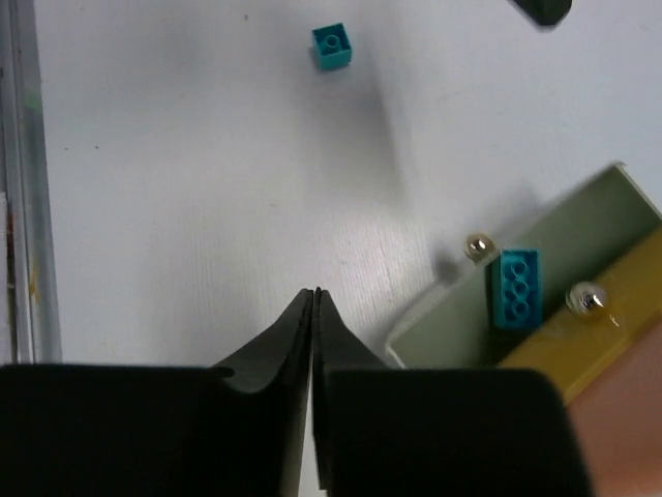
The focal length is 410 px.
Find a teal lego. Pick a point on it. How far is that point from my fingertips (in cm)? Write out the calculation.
Where the fingertips would meet: at (314, 299), depth ≈ 14.9 cm
Teal lego: at (516, 288), depth ≈ 28.2 cm
Ahead = object depth - fingertip depth = 28.2 - 14.9 = 13.3 cm
Right of the fingertips ≈ 13.6 cm
Down from the fingertips ≈ 0.7 cm
Distance = sqrt(ahead^2 + right^2 + down^2) = sqrt(13.3^2 + 13.6^2 + 0.7^2) = 19.0 cm
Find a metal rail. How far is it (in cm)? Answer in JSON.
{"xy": [21, 186], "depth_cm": 37.4}
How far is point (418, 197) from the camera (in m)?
0.382
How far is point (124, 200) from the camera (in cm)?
37.4
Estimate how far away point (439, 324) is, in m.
0.275
